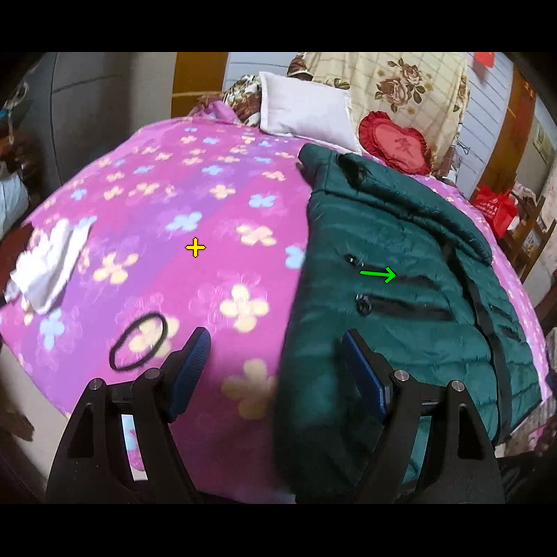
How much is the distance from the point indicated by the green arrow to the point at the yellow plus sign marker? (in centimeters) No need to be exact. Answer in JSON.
{"value_cm": 20}
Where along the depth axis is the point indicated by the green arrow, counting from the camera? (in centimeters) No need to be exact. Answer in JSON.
{"value_cm": 19}
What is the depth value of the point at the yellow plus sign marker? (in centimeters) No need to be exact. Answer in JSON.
{"value_cm": 20}
